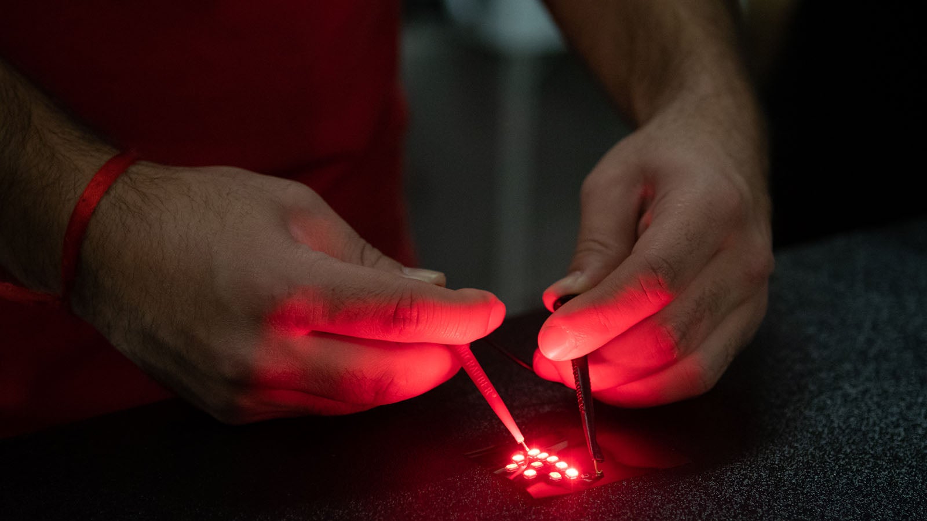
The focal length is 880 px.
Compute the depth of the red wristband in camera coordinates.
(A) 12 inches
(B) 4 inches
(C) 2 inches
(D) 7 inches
A
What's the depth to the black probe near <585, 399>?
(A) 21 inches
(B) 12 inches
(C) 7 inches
B
